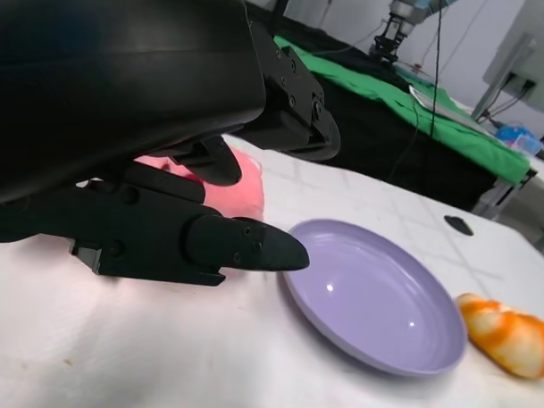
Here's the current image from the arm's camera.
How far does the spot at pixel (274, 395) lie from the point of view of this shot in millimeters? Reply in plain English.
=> The distance between the lens and the spot at pixel (274, 395) is 249 mm.
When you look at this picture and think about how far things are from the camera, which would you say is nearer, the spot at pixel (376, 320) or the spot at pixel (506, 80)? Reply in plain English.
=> Of the spot at pixel (376, 320) and the spot at pixel (506, 80), the one in front from the camera's view is the spot at pixel (376, 320).
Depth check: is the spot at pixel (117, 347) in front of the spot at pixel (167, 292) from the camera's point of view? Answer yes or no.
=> Yes
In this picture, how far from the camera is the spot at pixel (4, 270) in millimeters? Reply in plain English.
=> Looking through the camera, the spot at pixel (4, 270) is about 246 mm away.
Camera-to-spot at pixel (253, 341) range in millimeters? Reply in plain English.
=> The distance between the lens and the spot at pixel (253, 341) is 280 mm.
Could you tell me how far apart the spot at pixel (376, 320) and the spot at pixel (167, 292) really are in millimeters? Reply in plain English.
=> The distance of the spot at pixel (376, 320) from the spot at pixel (167, 292) is about 206 mm.
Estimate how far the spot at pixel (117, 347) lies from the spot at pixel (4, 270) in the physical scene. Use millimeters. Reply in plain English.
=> In the real scene, the spot at pixel (4, 270) and the spot at pixel (117, 347) are separated by 100 mm, point to point.
